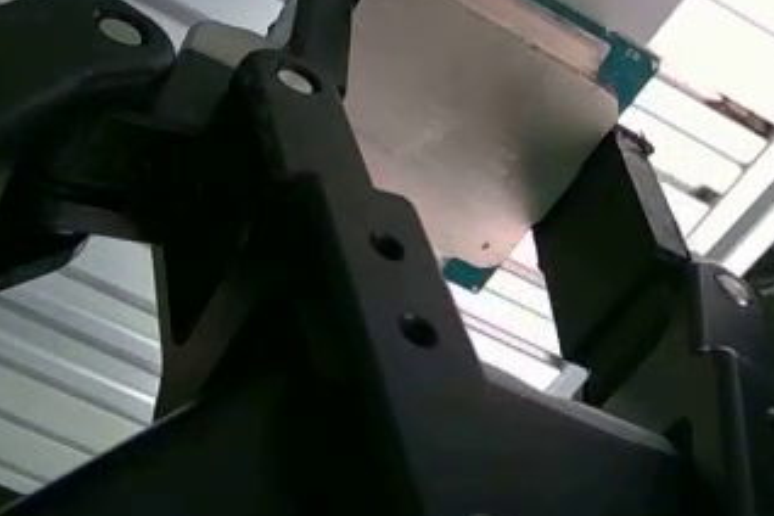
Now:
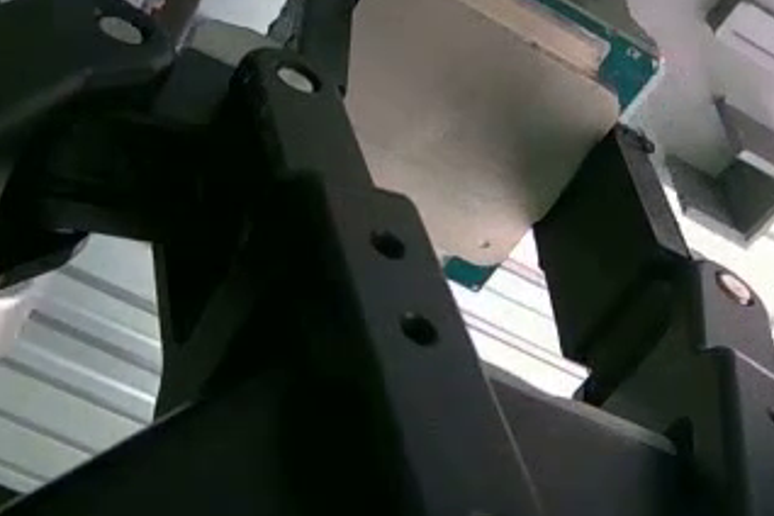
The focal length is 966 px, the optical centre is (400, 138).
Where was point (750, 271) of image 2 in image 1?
hidden
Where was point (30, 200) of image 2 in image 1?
on the gripper
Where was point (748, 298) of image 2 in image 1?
on the gripper
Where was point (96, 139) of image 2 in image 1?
on the gripper
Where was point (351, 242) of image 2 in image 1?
on the gripper
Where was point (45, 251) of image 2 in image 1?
on the gripper
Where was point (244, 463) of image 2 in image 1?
on the gripper
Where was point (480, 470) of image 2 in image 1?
on the gripper
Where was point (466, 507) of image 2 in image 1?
on the gripper
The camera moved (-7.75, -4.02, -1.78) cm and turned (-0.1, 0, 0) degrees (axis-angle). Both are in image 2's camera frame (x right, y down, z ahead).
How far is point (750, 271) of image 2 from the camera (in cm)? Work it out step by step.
In image 1: hidden, so can't triangulate
Estimated depth ≈ 45.2 cm
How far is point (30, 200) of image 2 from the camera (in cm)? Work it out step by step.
In image 1: it moves with the camera, so can't triangulate
Estimated depth ≈ 10.0 cm
